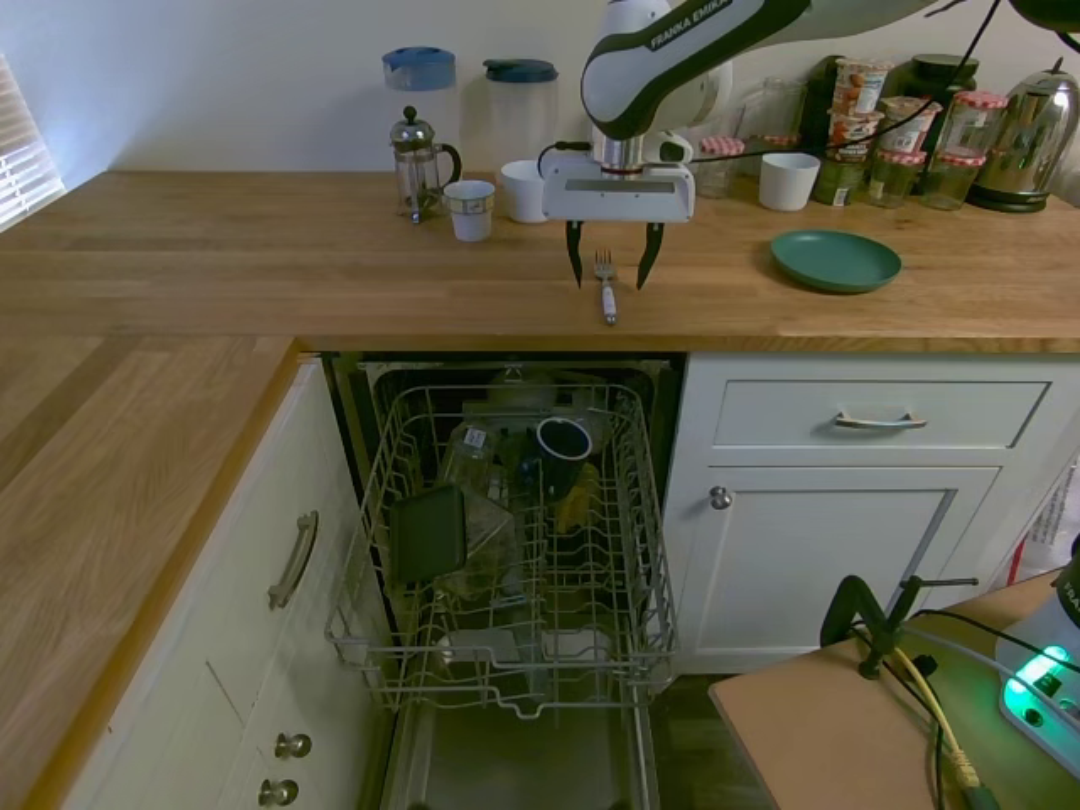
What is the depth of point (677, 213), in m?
0.874
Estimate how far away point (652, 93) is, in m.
0.646
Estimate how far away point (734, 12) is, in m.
0.568
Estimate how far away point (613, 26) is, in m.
0.748
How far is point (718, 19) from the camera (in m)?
0.579
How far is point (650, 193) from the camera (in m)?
0.861
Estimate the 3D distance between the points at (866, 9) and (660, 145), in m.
0.298
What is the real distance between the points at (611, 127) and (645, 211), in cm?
19.7
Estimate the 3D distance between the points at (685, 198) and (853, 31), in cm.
30.5
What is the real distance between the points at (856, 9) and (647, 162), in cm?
30.7
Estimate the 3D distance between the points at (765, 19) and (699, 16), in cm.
6.1
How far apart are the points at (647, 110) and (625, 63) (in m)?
0.048
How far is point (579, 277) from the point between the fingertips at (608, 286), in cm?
4.6
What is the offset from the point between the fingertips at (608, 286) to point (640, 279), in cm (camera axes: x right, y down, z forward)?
4.3, -0.6, -1.8
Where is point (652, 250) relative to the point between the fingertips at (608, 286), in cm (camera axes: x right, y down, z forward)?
5.6, -4.1, -4.0
